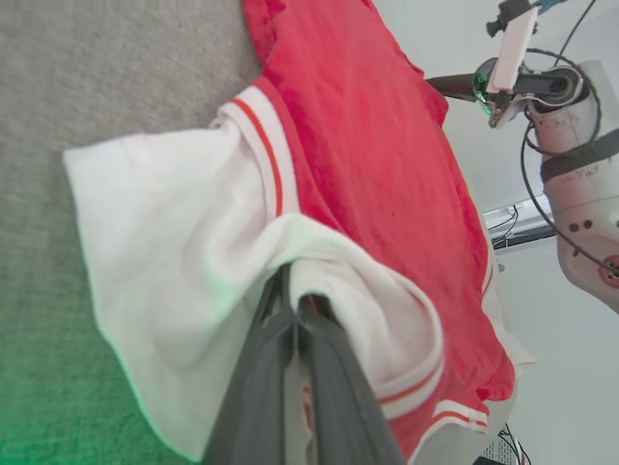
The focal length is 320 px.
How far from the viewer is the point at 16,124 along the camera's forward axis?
0.070 m

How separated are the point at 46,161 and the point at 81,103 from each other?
19mm

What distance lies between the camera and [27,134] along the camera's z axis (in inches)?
2.79

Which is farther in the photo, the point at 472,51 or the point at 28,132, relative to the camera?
the point at 472,51

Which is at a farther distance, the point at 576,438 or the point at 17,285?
the point at 576,438

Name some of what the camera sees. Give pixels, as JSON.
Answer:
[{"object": "garment", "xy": [374, 161]}]

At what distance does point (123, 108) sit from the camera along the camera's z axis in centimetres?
8.9

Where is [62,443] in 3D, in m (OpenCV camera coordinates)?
(-0.058, 0.049, 0.070)

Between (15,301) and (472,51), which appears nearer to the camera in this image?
(15,301)

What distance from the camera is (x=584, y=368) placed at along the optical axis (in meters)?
0.983

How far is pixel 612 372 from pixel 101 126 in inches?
53.15

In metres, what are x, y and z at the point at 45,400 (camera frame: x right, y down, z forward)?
(-0.060, 0.038, 0.068)

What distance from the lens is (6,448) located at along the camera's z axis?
0.205ft

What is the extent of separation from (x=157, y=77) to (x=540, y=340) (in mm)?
1337

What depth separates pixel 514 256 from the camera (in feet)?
3.969

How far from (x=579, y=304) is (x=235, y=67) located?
4.304ft

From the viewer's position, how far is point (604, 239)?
35.8 centimetres

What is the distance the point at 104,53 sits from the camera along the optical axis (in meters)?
0.087
